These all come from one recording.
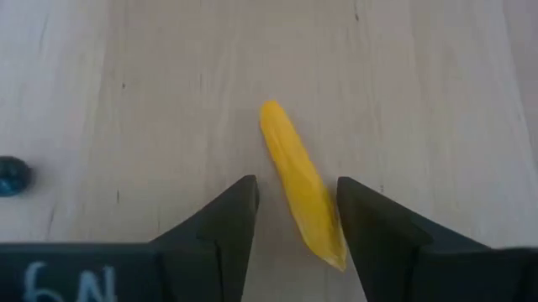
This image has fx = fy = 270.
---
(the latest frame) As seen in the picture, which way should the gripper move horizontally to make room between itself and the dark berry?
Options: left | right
right
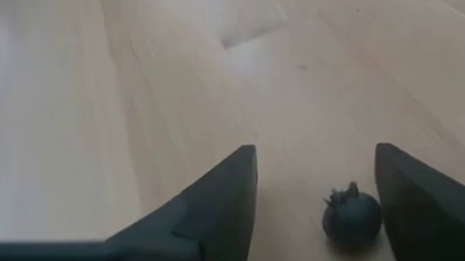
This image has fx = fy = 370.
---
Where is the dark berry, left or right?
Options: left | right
right
